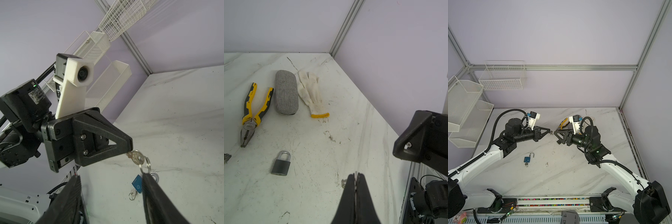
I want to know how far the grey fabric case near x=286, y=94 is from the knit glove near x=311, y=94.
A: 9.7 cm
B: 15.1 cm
A
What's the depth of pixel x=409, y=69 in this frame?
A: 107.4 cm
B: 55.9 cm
B
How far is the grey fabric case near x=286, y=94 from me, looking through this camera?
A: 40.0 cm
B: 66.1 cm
A
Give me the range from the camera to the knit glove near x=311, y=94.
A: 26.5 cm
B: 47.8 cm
B
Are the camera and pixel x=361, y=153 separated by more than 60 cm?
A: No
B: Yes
A
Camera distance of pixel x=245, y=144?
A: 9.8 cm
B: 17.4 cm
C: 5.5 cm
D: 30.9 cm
D
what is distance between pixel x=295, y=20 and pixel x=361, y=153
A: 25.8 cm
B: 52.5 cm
B
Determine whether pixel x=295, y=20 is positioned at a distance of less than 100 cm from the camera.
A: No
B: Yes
B
